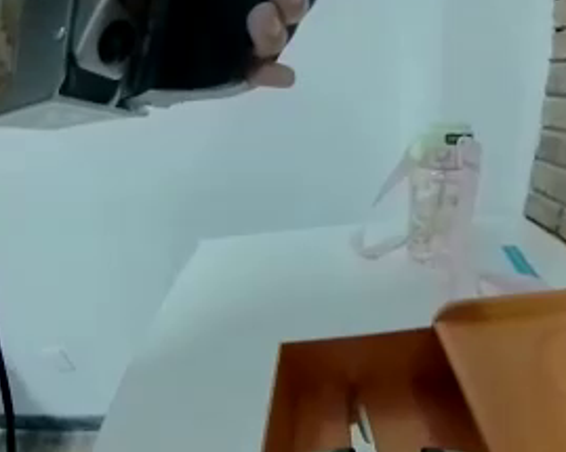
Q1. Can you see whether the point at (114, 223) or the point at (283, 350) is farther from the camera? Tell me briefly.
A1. Looks like the point at (114, 223).

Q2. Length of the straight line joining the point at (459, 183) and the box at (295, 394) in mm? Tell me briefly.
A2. About 286 mm, straight-line.

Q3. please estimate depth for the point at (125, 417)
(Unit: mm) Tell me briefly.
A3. The depth is 249 mm.

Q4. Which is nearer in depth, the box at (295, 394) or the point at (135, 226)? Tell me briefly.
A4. Closer: the box at (295, 394)

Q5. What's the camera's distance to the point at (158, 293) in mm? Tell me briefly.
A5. The camera is 665 mm from the point at (158, 293).

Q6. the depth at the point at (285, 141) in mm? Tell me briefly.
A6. 540 mm from the camera.

